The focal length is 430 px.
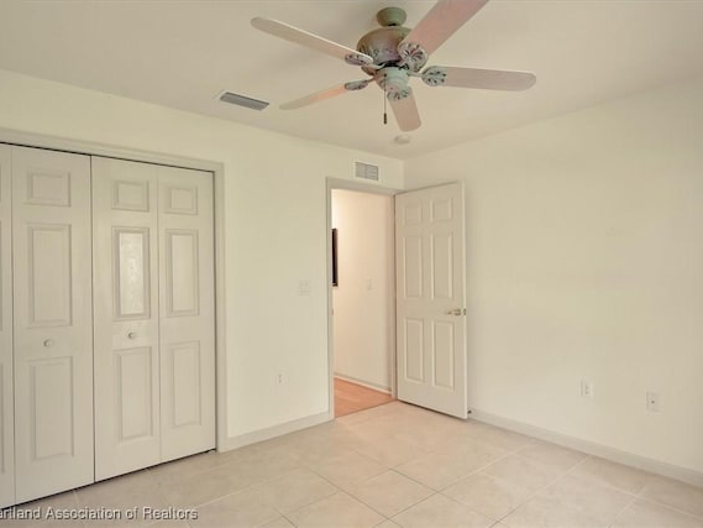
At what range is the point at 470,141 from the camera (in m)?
3.72

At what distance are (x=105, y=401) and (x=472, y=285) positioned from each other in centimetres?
284

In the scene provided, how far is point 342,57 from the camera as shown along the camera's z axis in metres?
1.68

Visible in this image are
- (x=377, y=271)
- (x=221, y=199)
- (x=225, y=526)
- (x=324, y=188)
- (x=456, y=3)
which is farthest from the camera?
(x=377, y=271)

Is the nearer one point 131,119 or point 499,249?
point 131,119

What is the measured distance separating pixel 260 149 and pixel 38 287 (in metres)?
1.71

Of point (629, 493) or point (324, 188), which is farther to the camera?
point (324, 188)

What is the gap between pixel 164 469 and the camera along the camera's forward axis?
9.53ft

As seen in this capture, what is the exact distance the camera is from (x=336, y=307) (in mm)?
5265

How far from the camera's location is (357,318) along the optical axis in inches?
194

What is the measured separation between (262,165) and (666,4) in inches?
103

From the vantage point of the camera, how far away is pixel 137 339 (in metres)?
2.87

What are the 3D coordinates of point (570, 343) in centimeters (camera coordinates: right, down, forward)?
(158, 57, 307)

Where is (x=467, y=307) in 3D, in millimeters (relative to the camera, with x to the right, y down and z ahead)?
(1026, 381, 3787)

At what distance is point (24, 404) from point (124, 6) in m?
2.16

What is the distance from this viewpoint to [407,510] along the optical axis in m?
2.32

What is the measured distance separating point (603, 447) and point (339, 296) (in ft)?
10.2

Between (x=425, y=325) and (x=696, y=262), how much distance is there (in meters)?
2.09

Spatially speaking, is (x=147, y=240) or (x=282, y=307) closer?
(x=147, y=240)

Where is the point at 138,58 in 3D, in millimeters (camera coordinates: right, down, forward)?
(-1101, -1066, 2301)

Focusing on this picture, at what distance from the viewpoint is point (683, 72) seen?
241 centimetres

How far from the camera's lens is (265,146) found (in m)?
3.43

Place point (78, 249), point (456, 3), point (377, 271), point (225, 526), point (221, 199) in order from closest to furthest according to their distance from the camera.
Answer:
point (456, 3) → point (225, 526) → point (78, 249) → point (221, 199) → point (377, 271)
